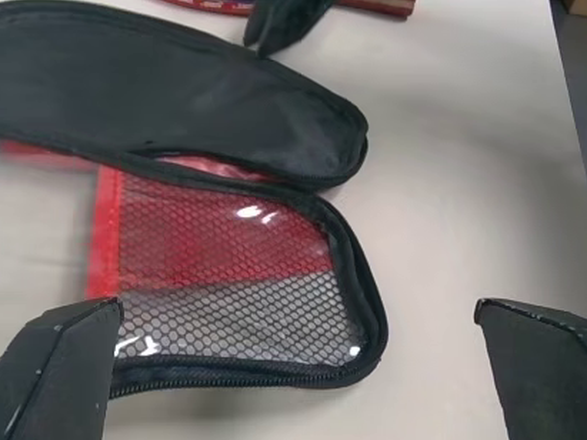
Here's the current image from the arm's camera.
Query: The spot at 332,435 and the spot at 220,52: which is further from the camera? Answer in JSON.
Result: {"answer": "spot at 220,52"}
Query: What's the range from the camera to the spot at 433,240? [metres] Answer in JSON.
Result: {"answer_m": 0.279}
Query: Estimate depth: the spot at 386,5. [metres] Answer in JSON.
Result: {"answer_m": 0.483}
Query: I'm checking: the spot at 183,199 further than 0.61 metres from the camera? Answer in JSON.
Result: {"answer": false}
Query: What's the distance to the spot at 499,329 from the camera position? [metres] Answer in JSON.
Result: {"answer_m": 0.099}
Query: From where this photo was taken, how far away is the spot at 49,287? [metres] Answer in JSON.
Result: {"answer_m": 0.216}
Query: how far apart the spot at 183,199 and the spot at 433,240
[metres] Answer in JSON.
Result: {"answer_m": 0.122}
